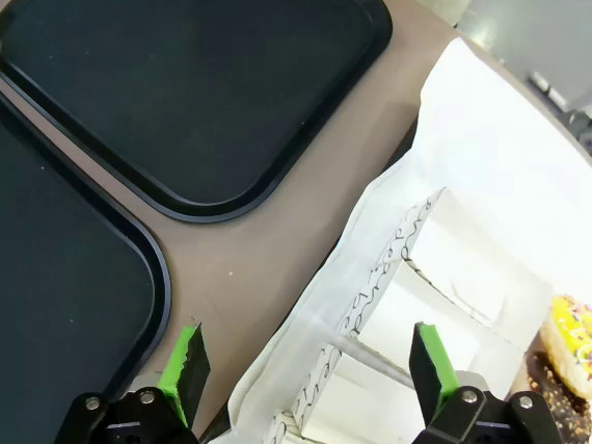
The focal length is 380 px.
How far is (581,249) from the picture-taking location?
0.841 feet

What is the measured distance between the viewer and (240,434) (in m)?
0.200

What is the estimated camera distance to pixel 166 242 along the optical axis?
24.9cm

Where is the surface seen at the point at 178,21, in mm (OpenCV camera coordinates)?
(-101, -172, 281)

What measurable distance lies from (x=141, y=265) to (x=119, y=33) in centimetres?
20.1

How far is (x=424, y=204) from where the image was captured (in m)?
0.225

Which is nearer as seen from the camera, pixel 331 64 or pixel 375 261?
pixel 375 261

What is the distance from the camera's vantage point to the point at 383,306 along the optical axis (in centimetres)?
19.8

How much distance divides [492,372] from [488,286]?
5.7 cm

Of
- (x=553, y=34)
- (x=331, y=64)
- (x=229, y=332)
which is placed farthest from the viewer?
(x=553, y=34)

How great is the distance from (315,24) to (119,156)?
0.636 feet

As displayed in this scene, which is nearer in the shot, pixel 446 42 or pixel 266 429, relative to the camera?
pixel 266 429

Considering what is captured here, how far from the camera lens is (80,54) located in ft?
0.872

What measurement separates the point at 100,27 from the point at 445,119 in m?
0.300

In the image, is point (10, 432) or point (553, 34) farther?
point (553, 34)

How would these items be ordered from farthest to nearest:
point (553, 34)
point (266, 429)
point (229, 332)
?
point (553, 34), point (229, 332), point (266, 429)

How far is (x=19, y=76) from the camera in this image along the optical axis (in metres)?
0.256

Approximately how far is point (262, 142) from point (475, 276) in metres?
0.172

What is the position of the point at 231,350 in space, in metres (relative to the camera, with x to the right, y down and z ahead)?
(-0.044, 0.087, 0.241)

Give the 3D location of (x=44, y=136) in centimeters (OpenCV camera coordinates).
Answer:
(-20.1, -6.9, 24.8)

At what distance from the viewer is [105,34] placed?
0.891 ft

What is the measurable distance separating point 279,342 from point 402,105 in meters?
0.206

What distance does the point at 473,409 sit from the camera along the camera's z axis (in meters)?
0.082
